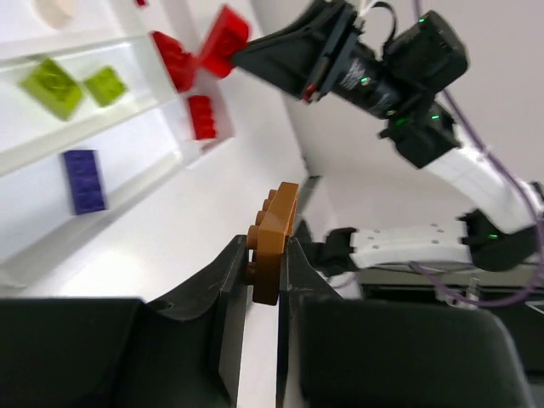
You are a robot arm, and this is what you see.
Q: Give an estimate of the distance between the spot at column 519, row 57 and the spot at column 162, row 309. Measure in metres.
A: 0.800 m
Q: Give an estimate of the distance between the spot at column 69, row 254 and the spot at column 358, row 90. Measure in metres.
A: 0.345 m
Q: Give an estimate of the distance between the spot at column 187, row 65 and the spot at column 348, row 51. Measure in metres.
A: 0.222 m
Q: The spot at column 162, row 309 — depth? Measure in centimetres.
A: 6.9 cm
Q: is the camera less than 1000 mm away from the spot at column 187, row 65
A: yep
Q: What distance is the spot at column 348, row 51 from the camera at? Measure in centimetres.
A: 33.6 cm
